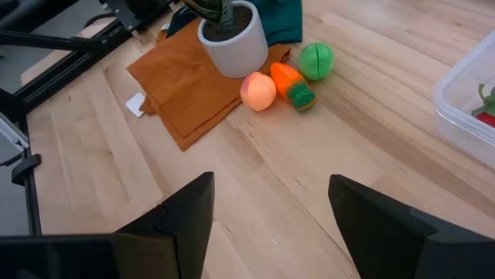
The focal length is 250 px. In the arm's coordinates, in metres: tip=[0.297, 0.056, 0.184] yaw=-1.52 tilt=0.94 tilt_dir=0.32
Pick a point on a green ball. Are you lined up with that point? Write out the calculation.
Green ball: pixel (315, 63)
Spot straight below the gripper: (317, 245)
Gap right in the picture ≈ 0.032 m
Gap up in the picture ≈ 0.221 m
Picture right, in the arm's axes = (cos(yaw), sin(yaw)) = (cos(-1.52), sin(-1.52)) = (0.051, -0.999)
Picture up, in the arm's axes = (-sin(yaw), cos(yaw)) = (0.999, 0.051)
Move = gap right · picture right + gap up · picture up = 0.032 · (0.051, -0.999) + 0.221 · (0.999, 0.051) = (0.222, -0.021) m
New position = tip + move = (0.297, 0.056) + (0.222, -0.021) = (0.519, 0.035) m
Distance to move = √(0.222² + (-0.021)²) = 0.223 m
Lined up (within 0.02 m)? 0.223 ≥ 0.02, so no
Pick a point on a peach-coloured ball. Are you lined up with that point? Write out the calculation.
Peach-coloured ball: pixel (258, 89)
Spot straight below the gripper: (317, 245)
Gap right in the picture ≈ -0.045 m
Gap up in the picture ≈ 0.191 m
Picture right, in the arm's axes = (cos(yaw), sin(yaw)) = (cos(-1.52), sin(-1.52)) = (0.051, -0.999)
Picture up, in the arm's axes = (-sin(yaw), cos(yaw)) = (0.999, 0.051)
Move = gap right · picture right + gap up · picture up = -0.045 · (0.051, -0.999) + 0.191 · (0.999, 0.051) = (0.189, 0.055) m
New position = tip + move = (0.297, 0.056) + (0.189, 0.055) = (0.486, 0.111) m
Distance to move = √(0.189² + 0.055²) = 0.197 m
Lined up (within 0.02 m)? 0.197 ≥ 0.02, so no
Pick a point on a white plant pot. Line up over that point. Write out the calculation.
White plant pot: pixel (240, 53)
Spot straight below the gripper: (317, 245)
Gap right in the picture ≈ -0.069 m
Gap up in the picture ≈ 0.259 m
Picture right, in the arm's axes = (cos(yaw), sin(yaw)) = (cos(-1.52), sin(-1.52)) = (0.051, -0.999)
Picture up, in the arm's axes = (-sin(yaw), cos(yaw)) = (0.999, 0.051)
Move = gap right · picture right + gap up · picture up = -0.069 · (0.051, -0.999) + 0.259 · (0.999, 0.051) = (0.255, 0.082) m
New position = tip + move = (0.297, 0.056) + (0.255, 0.082) = (0.552, 0.138) m
Distance to move = √(0.255² + 0.082²) = 0.268 m
Lined up already (within 0.02 m)? 0.268 ≥ 0.02, so no
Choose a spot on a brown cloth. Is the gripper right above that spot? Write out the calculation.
Brown cloth: pixel (193, 97)
Spot straight below the gripper: (317, 245)
Gap right in the picture ≈ -0.166 m
Gap up in the picture ≈ 0.236 m
Picture right, in the arm's axes = (cos(yaw), sin(yaw)) = (cos(-1.52), sin(-1.52)) = (0.051, -0.999)
Picture up, in the arm's axes = (-sin(yaw), cos(yaw)) = (0.999, 0.051)
Move = gap right · picture right + gap up · picture up = -0.166 · (0.051, -0.999) + 0.236 · (0.999, 0.051) = (0.227, 0.178) m
New position = tip + move = (0.297, 0.056) + (0.227, 0.178) = (0.524, 0.234) m
Distance to move = √(0.227² + 0.178²) = 0.288 m
Lined up (within 0.02 m)? 0.288 ≥ 0.02, so no
